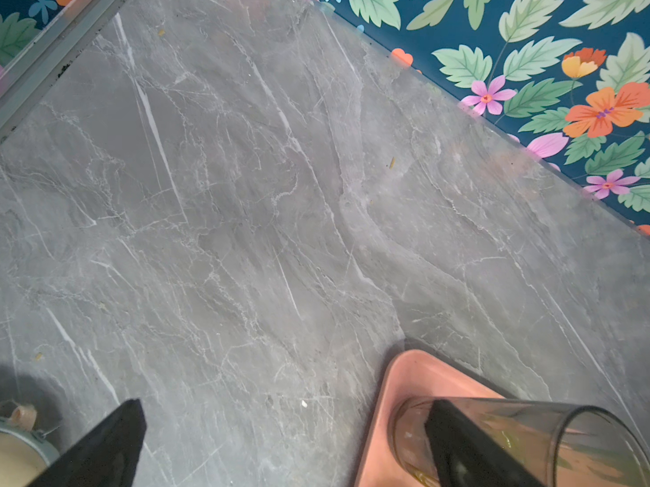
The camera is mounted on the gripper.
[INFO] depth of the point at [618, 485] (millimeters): 182
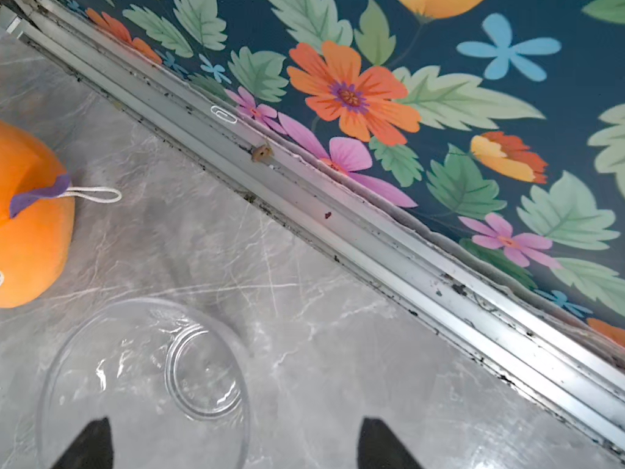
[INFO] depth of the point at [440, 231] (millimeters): 346
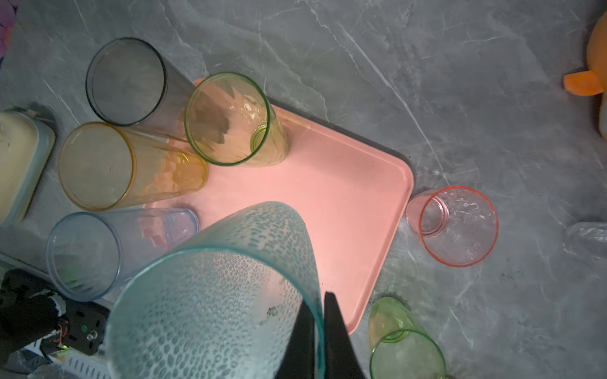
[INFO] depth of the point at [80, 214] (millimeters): 212
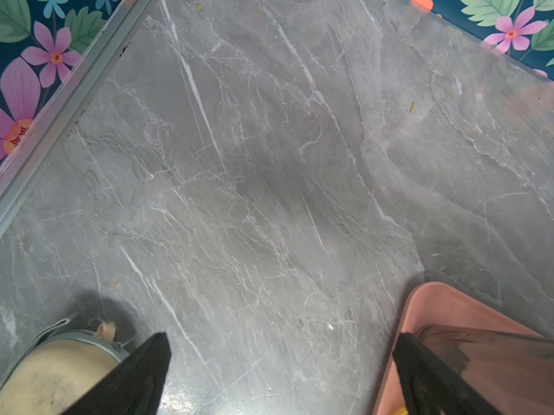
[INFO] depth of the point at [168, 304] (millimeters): 217
